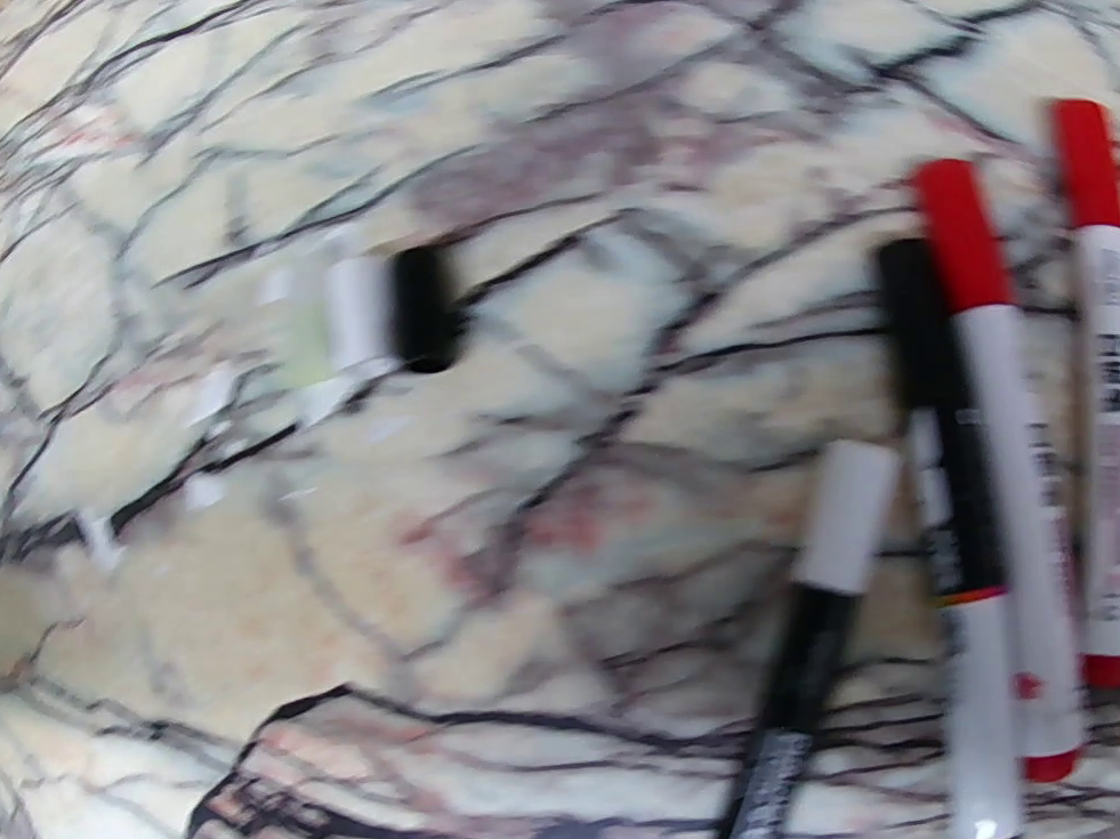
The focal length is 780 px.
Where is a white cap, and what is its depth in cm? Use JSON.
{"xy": [847, 509], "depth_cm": 15.7}
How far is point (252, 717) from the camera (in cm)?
19.7
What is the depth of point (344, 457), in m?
0.20
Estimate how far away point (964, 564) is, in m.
0.15
